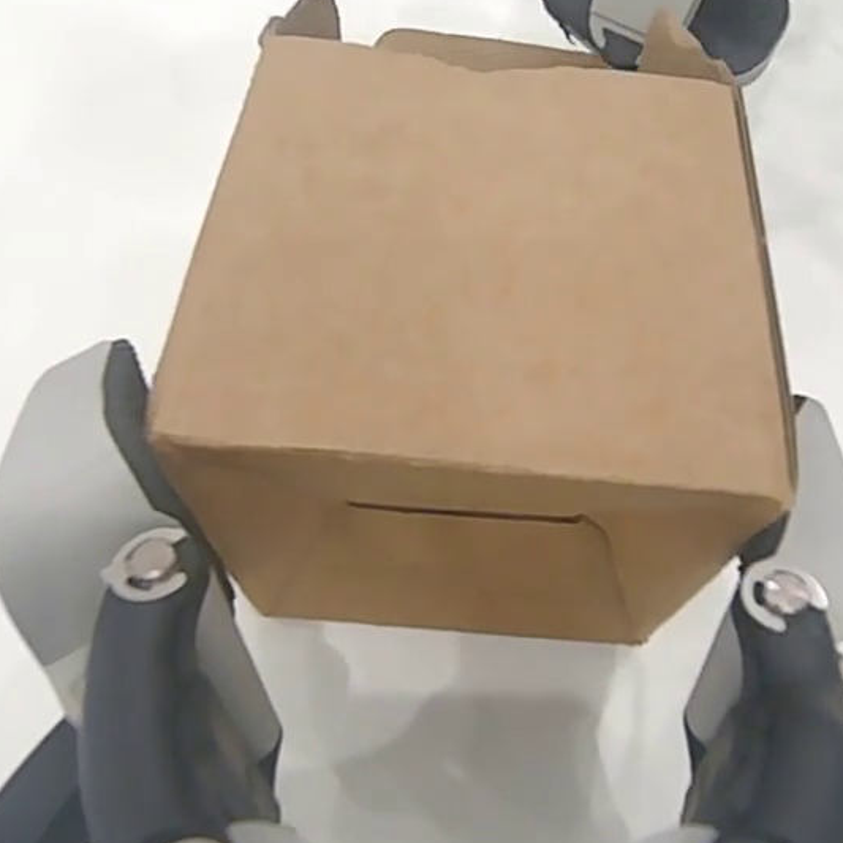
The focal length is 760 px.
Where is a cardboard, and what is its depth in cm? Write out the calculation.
Location: (470, 369)
Endpoints: (186, 281), (781, 361)
Apparent size = √((781 - 186)² + (361 - 281)²) = 600 px
Physical size ≈ 7.9 cm
Depth = focal length × physical size / apparent size = 760 × 7.9 / 600 = 10.0 cm
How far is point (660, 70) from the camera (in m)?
0.144
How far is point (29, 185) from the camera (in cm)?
21.3
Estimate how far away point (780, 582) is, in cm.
8.8
